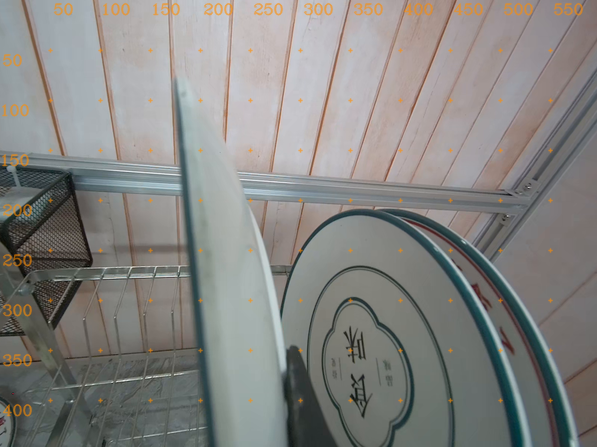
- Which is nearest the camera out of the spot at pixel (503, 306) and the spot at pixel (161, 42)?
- the spot at pixel (503, 306)
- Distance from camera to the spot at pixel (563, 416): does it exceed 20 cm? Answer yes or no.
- no
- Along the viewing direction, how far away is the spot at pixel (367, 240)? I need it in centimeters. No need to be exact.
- 17 cm
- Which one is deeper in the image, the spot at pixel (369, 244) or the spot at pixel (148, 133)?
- the spot at pixel (148, 133)
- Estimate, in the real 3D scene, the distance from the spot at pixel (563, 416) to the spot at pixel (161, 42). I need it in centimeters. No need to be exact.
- 40 cm
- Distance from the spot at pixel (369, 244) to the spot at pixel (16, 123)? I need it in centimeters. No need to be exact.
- 42 cm
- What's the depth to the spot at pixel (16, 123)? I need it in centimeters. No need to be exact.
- 26 cm
